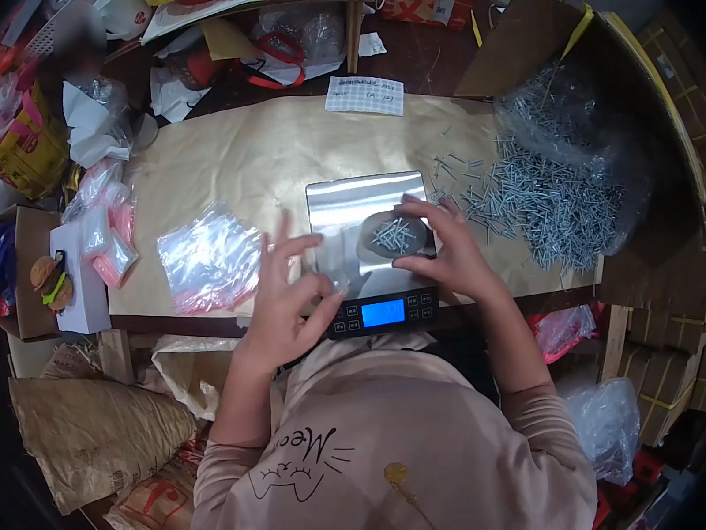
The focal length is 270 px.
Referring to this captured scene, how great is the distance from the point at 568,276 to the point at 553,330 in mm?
281

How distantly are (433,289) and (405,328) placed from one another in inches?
2.83

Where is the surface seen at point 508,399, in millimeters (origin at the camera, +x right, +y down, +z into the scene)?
(218, 185, 297)

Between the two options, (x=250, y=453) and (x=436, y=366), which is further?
(x=436, y=366)

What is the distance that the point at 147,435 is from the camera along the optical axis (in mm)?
407

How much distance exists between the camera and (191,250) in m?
0.364

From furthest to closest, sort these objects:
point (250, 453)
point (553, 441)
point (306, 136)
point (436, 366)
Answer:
point (306, 136), point (436, 366), point (250, 453), point (553, 441)

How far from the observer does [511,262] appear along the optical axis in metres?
0.402

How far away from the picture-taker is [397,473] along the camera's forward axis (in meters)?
0.171

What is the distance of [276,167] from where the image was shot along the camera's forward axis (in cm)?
38.4

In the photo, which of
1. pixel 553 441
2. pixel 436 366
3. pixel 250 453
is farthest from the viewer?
pixel 436 366

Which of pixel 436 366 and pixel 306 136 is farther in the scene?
pixel 306 136

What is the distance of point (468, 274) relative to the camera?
0.903 feet

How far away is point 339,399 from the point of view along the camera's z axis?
0.250m

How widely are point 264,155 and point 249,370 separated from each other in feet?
1.017

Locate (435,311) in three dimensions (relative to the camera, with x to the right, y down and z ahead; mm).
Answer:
(122, 69, 384)

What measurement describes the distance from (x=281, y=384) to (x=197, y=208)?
0.329 meters

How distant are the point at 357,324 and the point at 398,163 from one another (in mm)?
247

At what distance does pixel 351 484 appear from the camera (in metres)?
0.163

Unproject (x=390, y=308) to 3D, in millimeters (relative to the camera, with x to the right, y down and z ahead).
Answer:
(53, 61, 378)

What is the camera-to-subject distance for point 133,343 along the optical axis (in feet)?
1.738

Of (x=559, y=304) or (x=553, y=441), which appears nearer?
(x=553, y=441)

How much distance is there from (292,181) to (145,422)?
653 mm
